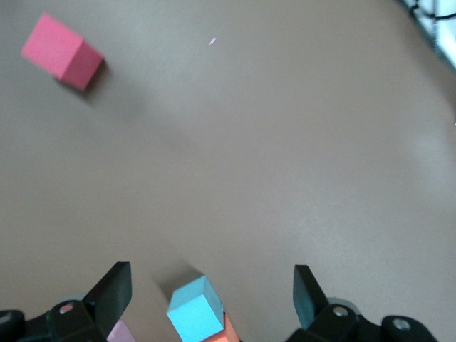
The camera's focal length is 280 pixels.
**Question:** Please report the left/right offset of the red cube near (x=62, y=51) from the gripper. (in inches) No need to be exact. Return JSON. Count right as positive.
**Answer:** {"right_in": -8}

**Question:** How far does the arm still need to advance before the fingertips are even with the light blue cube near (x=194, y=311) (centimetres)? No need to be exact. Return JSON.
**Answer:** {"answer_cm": 20}

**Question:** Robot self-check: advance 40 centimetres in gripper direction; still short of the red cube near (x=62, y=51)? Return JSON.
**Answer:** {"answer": false}

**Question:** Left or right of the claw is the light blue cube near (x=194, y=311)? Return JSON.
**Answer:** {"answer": "left"}

